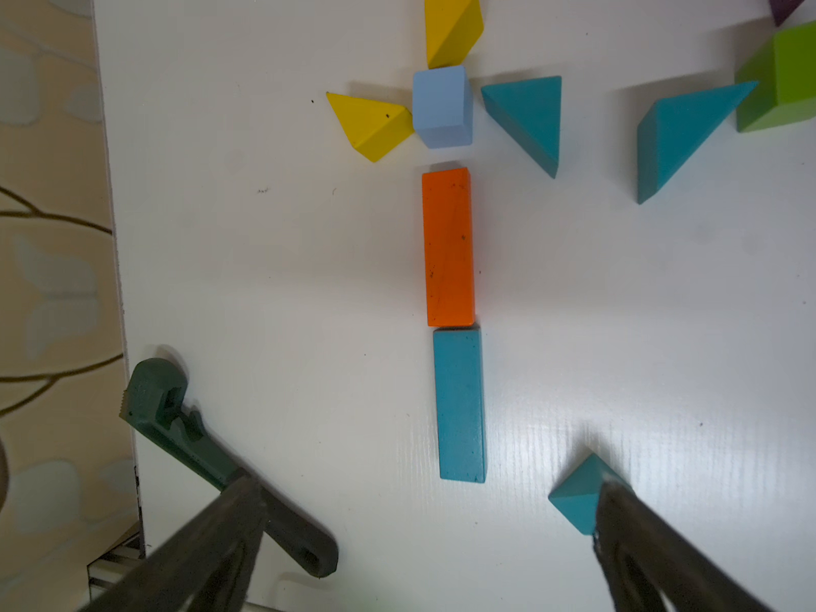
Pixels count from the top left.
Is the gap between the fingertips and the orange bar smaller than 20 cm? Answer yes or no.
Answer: Yes.
